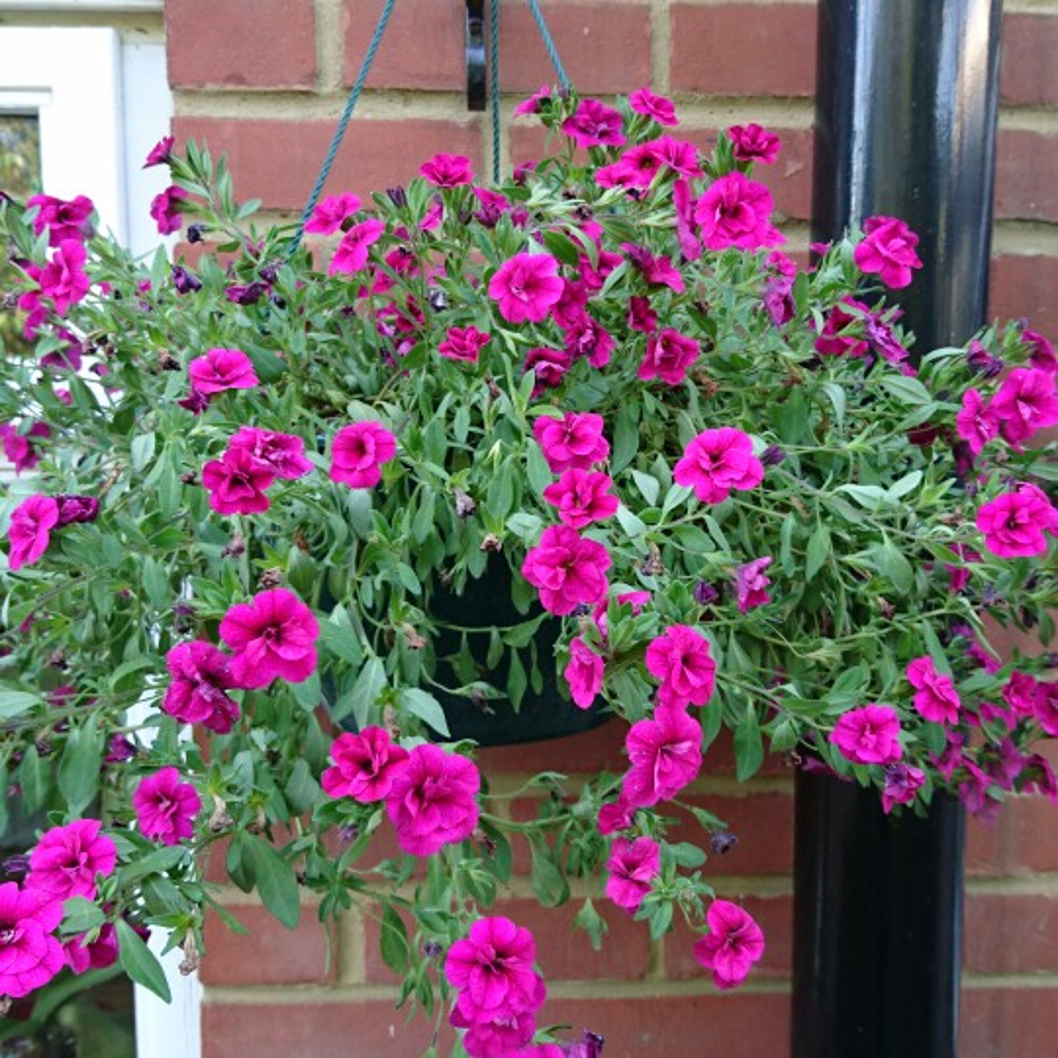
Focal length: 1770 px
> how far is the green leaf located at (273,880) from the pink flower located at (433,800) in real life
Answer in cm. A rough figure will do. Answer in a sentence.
A straight line from the pink flower located at (433,800) to the green leaf located at (273,880) would be 8 cm long.
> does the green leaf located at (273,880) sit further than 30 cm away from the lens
Yes
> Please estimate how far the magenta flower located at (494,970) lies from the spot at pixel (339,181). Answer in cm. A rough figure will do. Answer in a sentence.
The direct distance between the magenta flower located at (494,970) and the spot at pixel (339,181) works out to 43 cm.
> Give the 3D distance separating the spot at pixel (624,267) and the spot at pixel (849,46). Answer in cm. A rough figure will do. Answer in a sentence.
Going straight from the spot at pixel (624,267) to the spot at pixel (849,46) covers 19 cm.
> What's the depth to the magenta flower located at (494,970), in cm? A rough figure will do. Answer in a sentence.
The camera sees the magenta flower located at (494,970) at a depth of 55 cm.
